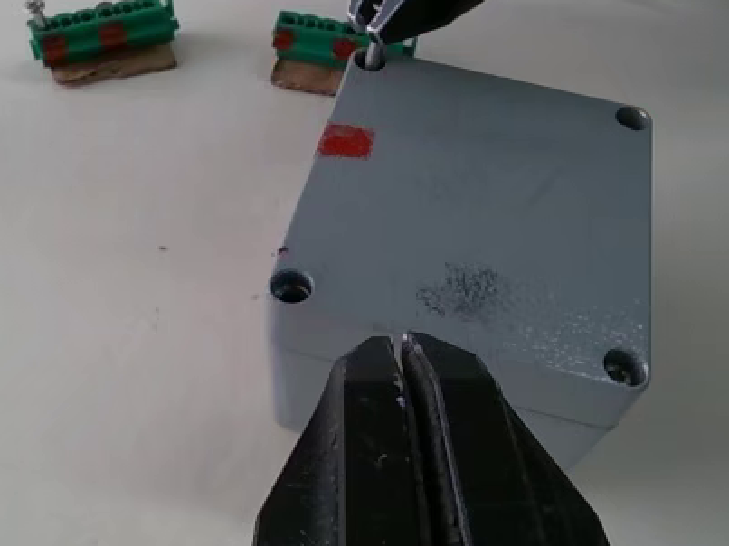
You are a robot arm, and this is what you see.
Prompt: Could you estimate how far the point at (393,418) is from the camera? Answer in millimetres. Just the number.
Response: 72

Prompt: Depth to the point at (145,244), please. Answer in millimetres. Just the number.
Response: 204

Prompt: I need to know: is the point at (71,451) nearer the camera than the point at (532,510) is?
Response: no

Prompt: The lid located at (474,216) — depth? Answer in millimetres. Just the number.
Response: 148

